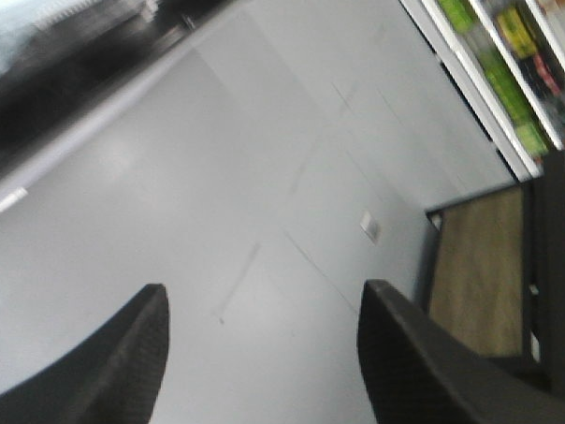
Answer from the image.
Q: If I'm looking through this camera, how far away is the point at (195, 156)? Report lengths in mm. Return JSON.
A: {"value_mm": 1575}
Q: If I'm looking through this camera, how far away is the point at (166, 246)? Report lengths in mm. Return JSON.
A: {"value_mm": 1388}
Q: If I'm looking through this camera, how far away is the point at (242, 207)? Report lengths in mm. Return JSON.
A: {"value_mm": 1665}
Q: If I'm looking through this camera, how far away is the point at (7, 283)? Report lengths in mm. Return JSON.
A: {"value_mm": 1061}
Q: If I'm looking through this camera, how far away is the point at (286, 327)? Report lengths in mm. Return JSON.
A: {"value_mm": 1638}
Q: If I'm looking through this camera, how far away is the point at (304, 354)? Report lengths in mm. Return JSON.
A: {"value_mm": 1659}
